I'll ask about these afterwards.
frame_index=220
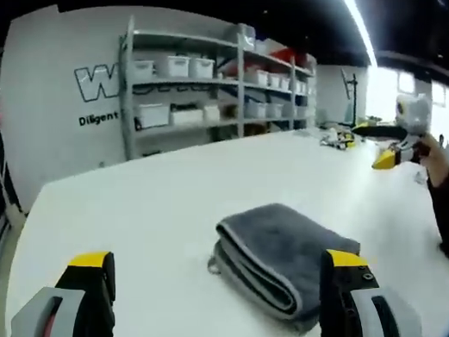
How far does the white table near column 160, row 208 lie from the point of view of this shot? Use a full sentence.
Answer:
Relative to the camera, the white table near column 160, row 208 sits at a depth of 40.4 cm.
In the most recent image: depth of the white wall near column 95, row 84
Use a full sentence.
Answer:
Seen from the camera, the white wall near column 95, row 84 lies at a depth of 194.7 cm.
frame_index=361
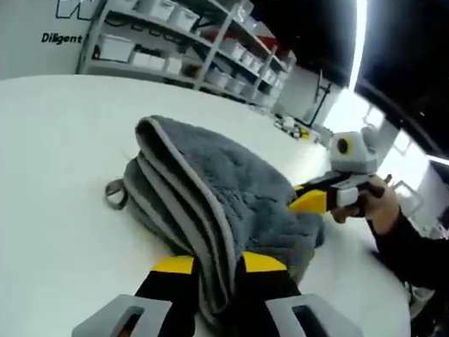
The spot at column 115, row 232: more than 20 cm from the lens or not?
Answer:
No.
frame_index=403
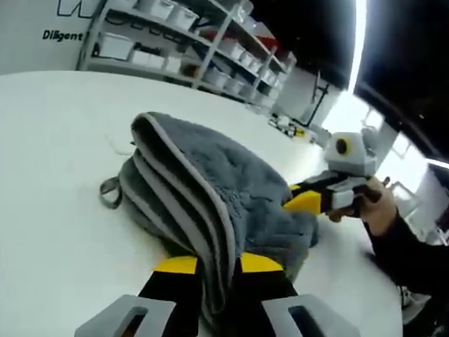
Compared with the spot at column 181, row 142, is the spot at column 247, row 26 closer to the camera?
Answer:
No.
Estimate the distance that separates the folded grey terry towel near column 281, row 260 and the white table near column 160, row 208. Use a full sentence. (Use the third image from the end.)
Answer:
Taking depth into account, the folded grey terry towel near column 281, row 260 and the white table near column 160, row 208 are 30.5 cm apart.
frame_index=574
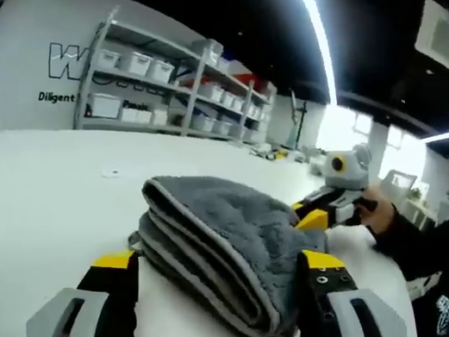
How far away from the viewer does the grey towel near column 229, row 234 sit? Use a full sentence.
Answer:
The distance between the lens and the grey towel near column 229, row 234 is 13.0 cm.
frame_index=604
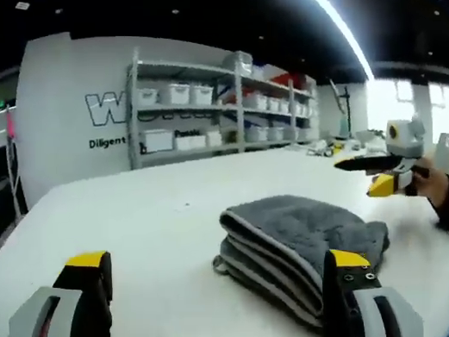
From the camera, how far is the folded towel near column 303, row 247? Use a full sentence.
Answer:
The folded towel near column 303, row 247 sits 14.3 cm from the camera.
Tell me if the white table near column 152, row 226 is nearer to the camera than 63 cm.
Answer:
Yes.
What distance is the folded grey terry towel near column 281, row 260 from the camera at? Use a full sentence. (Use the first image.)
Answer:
The distance from the camera to the folded grey terry towel near column 281, row 260 is 19.3 cm.
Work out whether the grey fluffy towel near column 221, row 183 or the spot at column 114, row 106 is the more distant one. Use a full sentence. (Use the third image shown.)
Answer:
For the grey fluffy towel near column 221, row 183 versus the spot at column 114, row 106, the deeper object is the spot at column 114, row 106.
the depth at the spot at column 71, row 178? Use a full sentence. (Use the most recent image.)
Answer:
From the lens, the spot at column 71, row 178 is about 210.5 cm away.
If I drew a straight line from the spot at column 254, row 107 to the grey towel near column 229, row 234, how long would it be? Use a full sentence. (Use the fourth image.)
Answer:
Taking depth into account, the spot at column 254, row 107 and the grey towel near column 229, row 234 are 491.1 cm apart.
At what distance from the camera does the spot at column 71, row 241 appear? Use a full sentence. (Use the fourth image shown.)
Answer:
The z-distance from the camera to the spot at column 71, row 241 is 13.1 cm.
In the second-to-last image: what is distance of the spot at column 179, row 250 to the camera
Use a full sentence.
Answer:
The distance between the lens and the spot at column 179, row 250 is 14.0 cm.
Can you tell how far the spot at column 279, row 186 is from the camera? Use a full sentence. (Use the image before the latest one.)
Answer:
From where the picture was taken, the spot at column 279, row 186 is about 59.2 cm away.
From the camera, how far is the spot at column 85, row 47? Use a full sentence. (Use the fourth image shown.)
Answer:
Judging by eye, the spot at column 85, row 47 is 166.0 cm from the camera.
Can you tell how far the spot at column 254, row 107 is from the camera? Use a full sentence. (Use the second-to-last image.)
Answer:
The picture puts the spot at column 254, row 107 at a depth of 467.1 cm.
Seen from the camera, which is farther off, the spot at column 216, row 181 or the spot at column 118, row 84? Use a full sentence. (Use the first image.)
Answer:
Of the pair the spot at column 216, row 181 and the spot at column 118, row 84, the one farther out is the spot at column 118, row 84.
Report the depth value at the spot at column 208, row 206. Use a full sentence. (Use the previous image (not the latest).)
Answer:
Judging by eye, the spot at column 208, row 206 is 15.6 cm from the camera.
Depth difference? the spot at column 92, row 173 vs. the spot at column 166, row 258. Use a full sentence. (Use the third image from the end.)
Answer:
Behind the spot at column 166, row 258, at a greater camera distance, sits the spot at column 92, row 173, by 3.0 cm.
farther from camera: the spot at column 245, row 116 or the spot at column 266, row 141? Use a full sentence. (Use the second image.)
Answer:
Comparing the spot at column 245, row 116 with the spot at column 266, row 141, the object at greater depth is the spot at column 245, row 116.
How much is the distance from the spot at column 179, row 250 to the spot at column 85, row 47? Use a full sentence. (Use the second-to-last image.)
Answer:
A straight line from the spot at column 179, row 250 to the spot at column 85, row 47 would be 315.5 cm long.
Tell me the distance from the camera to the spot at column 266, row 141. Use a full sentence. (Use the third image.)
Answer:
The camera is separated from the spot at column 266, row 141 by 66.0 cm.
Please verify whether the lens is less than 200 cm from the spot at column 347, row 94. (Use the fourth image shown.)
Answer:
No.
